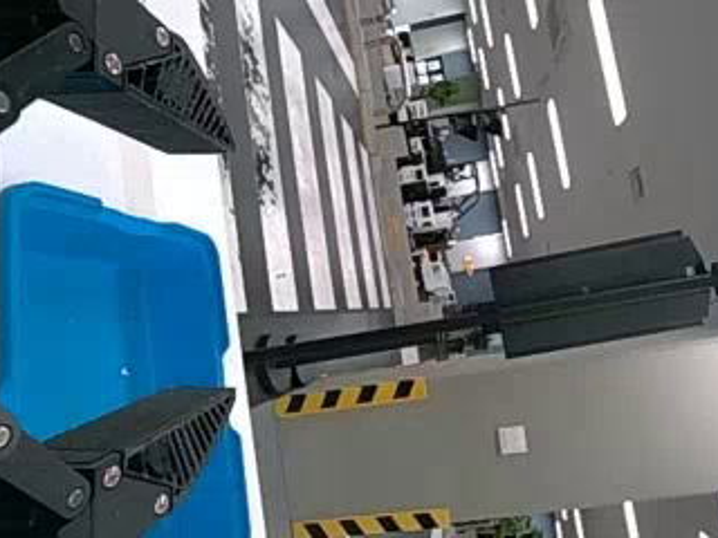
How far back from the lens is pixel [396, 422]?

That's 2.4 m.

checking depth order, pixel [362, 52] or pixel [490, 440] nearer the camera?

Pretty sure it's pixel [490, 440].

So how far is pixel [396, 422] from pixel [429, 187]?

Roughly 5.4 m in a straight line.

